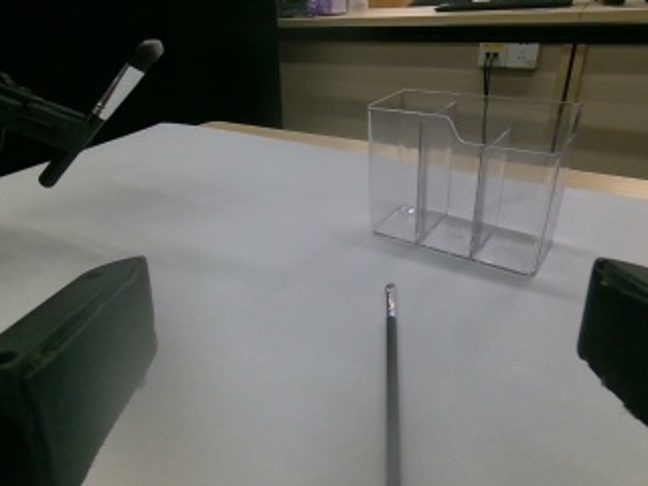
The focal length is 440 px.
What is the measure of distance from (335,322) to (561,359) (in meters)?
0.123

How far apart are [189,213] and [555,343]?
314 mm

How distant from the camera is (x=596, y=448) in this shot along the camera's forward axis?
0.182 meters

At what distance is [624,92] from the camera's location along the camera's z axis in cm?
123.3

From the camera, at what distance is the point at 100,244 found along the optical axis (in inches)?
14.49

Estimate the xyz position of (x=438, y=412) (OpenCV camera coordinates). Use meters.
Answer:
(0.053, 0.079, 0.205)

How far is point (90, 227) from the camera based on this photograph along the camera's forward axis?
1.302 ft

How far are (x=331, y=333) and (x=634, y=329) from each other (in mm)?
195

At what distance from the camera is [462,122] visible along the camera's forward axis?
0.321 metres

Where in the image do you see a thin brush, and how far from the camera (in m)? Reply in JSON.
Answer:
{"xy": [391, 385], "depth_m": 0.218}

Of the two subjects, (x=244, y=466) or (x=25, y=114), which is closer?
(x=244, y=466)

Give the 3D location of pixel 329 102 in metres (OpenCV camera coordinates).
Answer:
(0.021, -0.562, 1.756)

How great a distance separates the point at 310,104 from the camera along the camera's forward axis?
1.806 m

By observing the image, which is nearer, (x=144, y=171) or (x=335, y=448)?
(x=335, y=448)

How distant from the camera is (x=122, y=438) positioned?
0.205 meters

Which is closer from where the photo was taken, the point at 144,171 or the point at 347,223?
the point at 347,223

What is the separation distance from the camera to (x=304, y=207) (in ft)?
1.323

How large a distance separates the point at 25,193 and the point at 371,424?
18.37 inches
